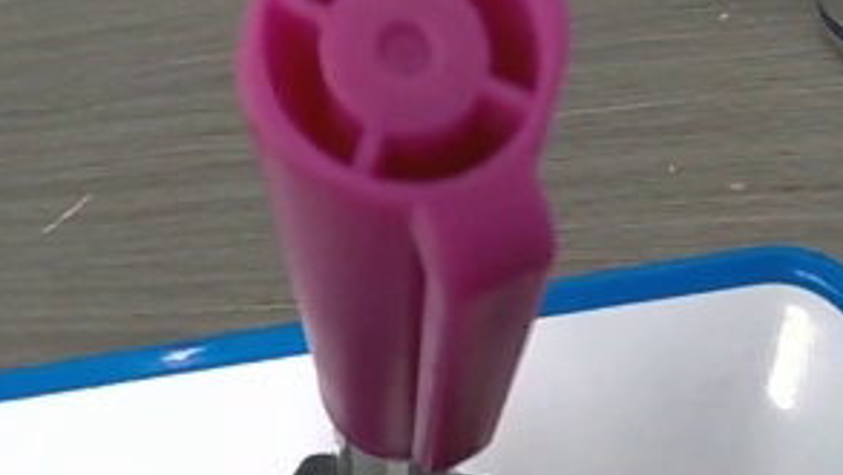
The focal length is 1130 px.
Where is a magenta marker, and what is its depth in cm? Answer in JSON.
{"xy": [404, 33], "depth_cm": 5.0}
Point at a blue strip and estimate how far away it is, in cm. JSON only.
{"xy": [827, 277], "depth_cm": 17.8}
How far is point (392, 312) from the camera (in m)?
0.06
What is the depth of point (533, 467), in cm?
19.6
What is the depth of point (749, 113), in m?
0.35
